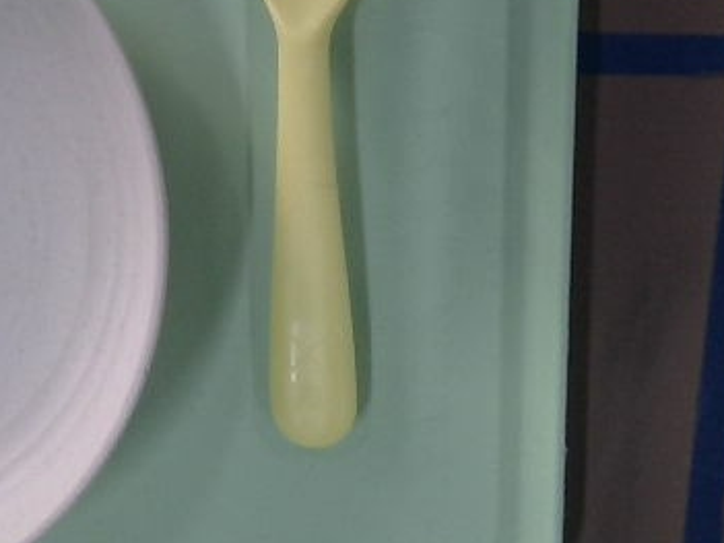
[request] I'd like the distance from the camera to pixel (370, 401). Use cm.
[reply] Around 24.3 cm.
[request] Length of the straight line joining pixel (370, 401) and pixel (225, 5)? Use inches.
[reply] Around 4.1 in.
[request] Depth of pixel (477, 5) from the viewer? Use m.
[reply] About 0.224 m.
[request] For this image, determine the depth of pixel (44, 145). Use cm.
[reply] I'd estimate 23.0 cm.
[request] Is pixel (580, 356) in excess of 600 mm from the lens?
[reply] no
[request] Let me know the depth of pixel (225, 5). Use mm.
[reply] Pixel (225, 5) sits about 228 mm away.
